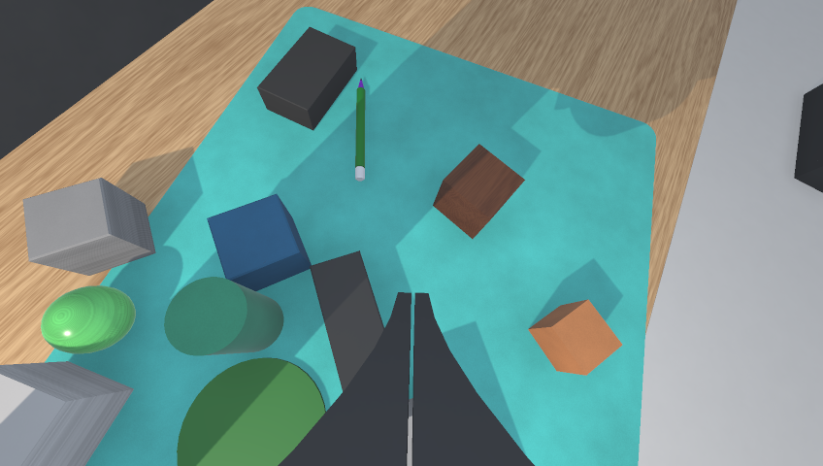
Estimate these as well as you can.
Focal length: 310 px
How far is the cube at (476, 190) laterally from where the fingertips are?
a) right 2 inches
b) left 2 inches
a
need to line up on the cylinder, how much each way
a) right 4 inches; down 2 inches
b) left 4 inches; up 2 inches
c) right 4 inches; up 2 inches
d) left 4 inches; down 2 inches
d
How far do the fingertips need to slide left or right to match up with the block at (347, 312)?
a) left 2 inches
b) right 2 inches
a
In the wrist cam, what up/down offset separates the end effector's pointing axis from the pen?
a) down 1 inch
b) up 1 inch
b
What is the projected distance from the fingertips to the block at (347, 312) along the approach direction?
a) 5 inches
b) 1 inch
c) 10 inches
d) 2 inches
a
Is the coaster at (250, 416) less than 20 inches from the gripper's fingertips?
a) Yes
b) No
a
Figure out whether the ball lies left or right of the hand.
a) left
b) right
a
